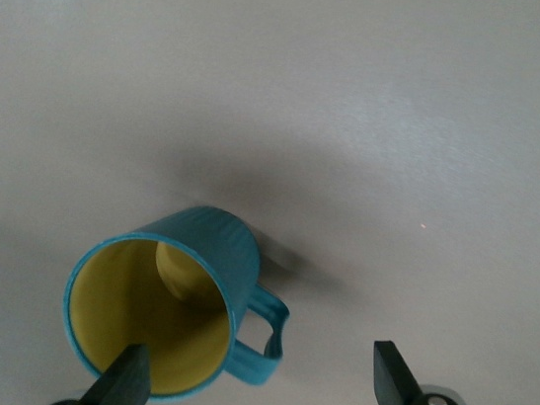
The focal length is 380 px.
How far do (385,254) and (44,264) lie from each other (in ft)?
0.795

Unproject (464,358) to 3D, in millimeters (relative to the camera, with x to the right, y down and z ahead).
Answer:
(130, 104, 247)

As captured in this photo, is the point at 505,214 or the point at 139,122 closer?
the point at 505,214

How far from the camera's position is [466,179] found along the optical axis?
23.1 centimetres

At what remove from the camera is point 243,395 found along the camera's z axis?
0.274m

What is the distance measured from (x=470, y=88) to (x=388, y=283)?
0.131 meters

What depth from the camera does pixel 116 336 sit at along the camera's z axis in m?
0.202

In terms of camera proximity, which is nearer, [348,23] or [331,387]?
[348,23]

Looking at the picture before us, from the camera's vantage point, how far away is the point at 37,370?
0.975 ft

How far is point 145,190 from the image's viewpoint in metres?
0.263

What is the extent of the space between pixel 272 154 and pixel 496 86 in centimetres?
14.0

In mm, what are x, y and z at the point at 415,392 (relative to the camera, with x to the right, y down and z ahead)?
(43, 57, 110)

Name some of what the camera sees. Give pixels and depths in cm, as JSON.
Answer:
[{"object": "cup", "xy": [210, 258], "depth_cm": 17.6}]

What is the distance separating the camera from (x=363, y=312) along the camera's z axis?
253mm

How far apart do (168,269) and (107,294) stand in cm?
5.8

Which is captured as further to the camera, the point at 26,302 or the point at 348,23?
the point at 26,302

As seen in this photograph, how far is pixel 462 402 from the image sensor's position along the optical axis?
25.2cm

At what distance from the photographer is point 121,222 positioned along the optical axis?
269 mm
